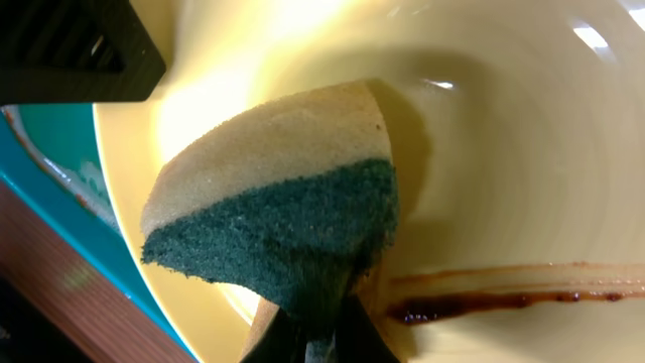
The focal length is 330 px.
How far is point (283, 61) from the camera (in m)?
0.093
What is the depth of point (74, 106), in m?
0.136
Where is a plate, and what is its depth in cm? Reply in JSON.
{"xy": [504, 131], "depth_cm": 7.6}
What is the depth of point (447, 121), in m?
0.081
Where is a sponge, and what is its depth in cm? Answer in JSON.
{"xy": [292, 202], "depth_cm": 7.1}
